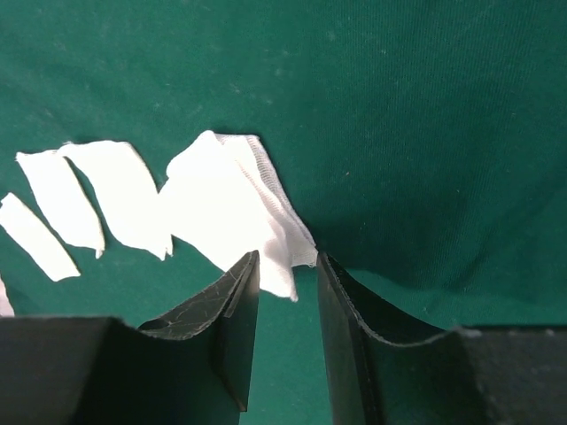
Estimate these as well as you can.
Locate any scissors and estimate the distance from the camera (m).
No scissors in view, so I can't say.
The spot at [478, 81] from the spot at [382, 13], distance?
It's about 0.033 metres.
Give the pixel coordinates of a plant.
I can't see the plant here.
